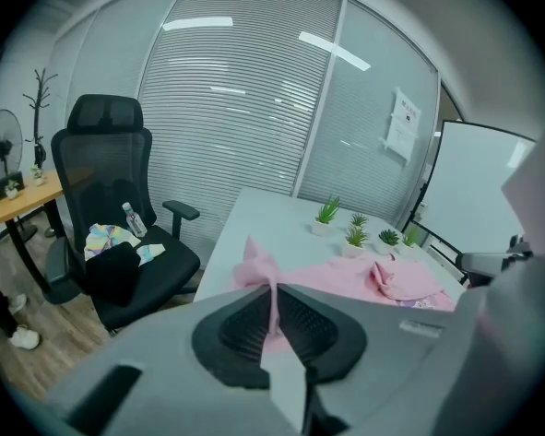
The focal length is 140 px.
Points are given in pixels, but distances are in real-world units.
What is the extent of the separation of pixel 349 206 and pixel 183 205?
105.8 cm

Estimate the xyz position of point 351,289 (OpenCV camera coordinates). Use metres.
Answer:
(0.155, 0.141, 0.234)

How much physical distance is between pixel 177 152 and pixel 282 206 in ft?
2.235

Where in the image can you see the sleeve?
(258,262)

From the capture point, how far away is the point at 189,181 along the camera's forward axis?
2.449ft

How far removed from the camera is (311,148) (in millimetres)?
724

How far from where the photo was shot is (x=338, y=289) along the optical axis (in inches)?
9.02

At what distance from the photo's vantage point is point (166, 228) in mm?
853

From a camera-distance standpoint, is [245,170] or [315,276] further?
[245,170]

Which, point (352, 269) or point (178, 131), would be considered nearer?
point (352, 269)

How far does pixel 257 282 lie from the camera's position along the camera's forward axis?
0.119 metres

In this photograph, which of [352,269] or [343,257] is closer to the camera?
[352,269]

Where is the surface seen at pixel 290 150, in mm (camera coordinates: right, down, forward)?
(105, -380, 736)

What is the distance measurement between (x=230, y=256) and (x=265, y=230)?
14.2 cm

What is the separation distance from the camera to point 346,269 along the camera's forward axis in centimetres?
28.8

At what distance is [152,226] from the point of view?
69.1 cm

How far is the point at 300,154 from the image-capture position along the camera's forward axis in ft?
2.460

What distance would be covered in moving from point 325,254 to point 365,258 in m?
0.127
